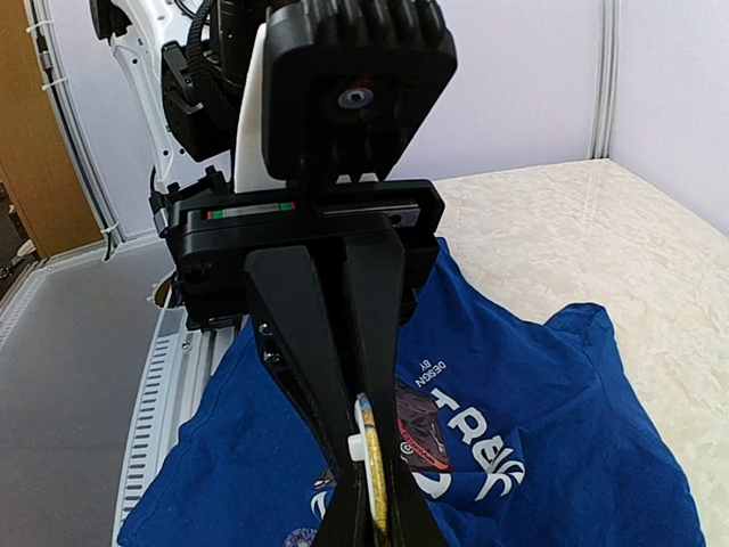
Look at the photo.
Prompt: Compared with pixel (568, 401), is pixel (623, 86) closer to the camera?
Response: No

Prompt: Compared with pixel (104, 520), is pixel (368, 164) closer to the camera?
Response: Yes

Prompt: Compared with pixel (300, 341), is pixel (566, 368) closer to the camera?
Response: No

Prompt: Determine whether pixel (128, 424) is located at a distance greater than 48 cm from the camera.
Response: No

